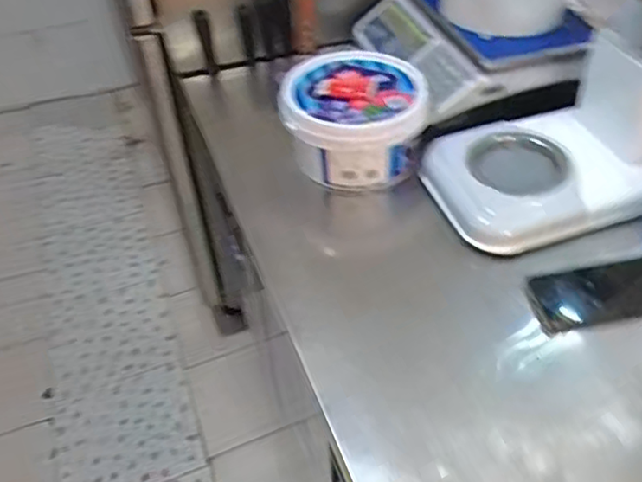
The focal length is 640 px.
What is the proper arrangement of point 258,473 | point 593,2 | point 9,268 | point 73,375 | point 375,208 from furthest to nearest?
point 9,268 → point 73,375 → point 258,473 → point 593,2 → point 375,208

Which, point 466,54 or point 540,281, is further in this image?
point 466,54

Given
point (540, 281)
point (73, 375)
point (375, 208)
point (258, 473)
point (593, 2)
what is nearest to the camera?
point (540, 281)

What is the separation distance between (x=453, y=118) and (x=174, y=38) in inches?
19.90

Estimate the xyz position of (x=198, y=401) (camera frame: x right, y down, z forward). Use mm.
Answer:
(-282, 373, 1572)

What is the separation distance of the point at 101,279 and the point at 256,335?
1.668 ft

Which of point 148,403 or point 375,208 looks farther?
point 148,403

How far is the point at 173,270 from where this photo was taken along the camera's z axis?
72.00 inches

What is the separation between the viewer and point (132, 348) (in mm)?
1655

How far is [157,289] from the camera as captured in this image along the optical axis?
1.79 meters

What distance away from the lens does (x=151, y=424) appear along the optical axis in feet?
5.04

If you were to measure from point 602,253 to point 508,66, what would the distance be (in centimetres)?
33.8

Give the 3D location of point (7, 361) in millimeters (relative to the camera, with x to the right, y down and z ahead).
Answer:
(-756, 287, 1672)

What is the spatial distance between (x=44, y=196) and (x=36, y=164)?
0.22 metres

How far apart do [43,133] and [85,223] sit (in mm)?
485

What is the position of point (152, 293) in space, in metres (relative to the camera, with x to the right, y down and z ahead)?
(-0.445, 0.137, 1.784)

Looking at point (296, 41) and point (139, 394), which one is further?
point (139, 394)

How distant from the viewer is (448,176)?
2.885 feet

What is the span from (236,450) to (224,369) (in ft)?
0.66

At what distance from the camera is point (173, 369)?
1.64m

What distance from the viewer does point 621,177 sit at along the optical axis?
0.85 meters

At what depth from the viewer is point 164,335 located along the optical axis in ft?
5.51

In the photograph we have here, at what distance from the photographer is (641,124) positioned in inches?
30.82
